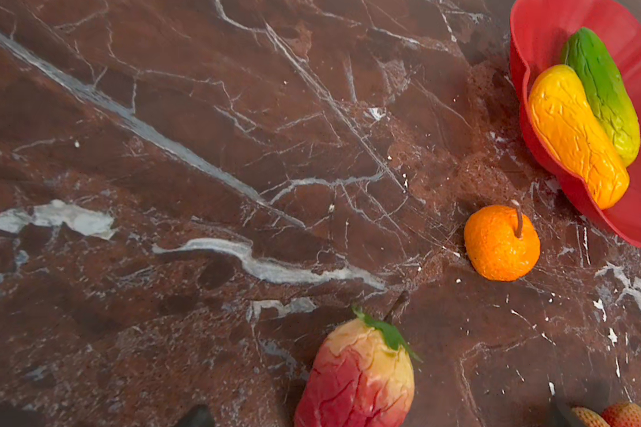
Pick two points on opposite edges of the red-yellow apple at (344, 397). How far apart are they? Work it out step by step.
Physical size ≈ 4.6 cm
Edge pixels: (307, 379), (400, 424)
Size in pixels = √((400 - 307)² + (424 - 379)²) = 103 px
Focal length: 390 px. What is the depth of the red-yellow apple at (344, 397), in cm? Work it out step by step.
Distance from the camera = focal length × physical size / size in pixels = 390 × 4.6 / 103 = 17.4 cm
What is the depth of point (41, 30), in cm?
20.1
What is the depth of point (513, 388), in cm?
25.7
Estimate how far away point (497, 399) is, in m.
0.249
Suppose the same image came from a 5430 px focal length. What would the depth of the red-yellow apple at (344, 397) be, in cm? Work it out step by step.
Distance from the camera = focal length × physical size / size in pixels = 5430 × 4.6 / 103 = 242.5 cm
